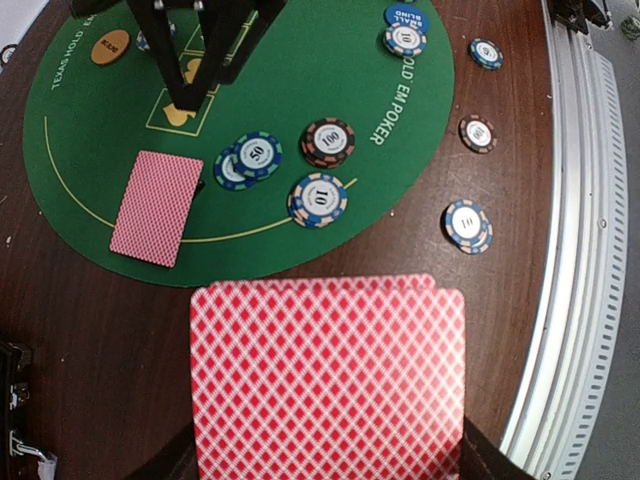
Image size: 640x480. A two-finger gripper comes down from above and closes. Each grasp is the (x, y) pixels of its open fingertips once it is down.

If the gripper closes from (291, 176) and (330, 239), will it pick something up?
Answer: Yes

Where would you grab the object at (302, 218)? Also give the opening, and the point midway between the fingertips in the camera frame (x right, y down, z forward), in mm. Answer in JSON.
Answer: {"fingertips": [[273, 196], [358, 209]], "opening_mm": 68, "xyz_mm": [-10, -37, 262]}

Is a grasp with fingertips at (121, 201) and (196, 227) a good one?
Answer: Yes

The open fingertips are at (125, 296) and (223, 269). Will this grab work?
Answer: No

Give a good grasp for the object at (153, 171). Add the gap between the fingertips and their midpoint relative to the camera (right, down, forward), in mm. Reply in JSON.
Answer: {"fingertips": [[118, 199], [203, 219]], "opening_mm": 85, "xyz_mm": [-140, -34, 252]}

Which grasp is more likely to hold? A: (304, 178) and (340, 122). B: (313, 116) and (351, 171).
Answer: B

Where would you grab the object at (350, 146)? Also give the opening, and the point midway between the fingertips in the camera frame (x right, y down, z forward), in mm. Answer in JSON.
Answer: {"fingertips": [[287, 139], [365, 151]], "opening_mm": 65, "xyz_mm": [-2, -87, 269]}

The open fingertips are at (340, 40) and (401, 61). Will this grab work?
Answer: No

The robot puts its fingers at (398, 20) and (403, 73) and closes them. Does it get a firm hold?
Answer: Yes

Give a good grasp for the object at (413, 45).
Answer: [[372, 34], [430, 57]]

